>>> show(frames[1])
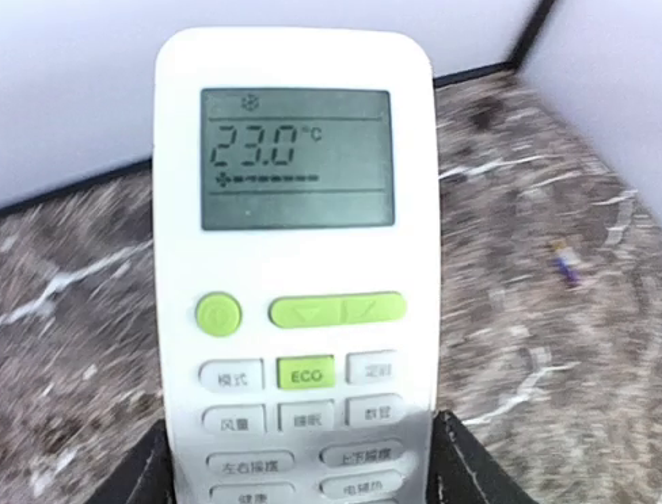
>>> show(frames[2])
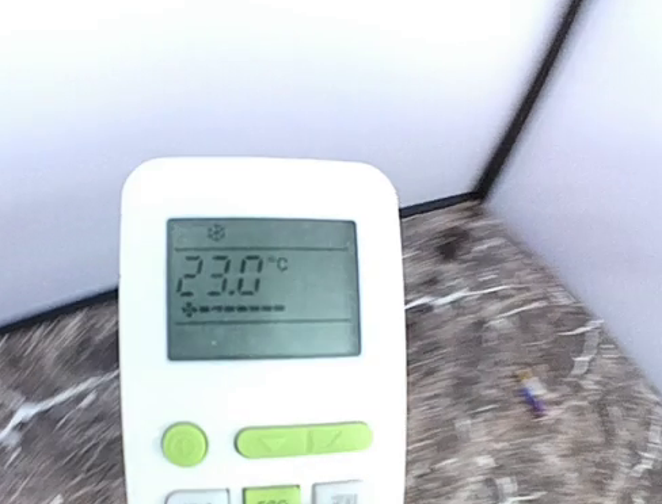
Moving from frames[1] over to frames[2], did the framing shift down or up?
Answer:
up
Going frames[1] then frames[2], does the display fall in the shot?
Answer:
yes
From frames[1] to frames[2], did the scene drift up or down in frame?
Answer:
down
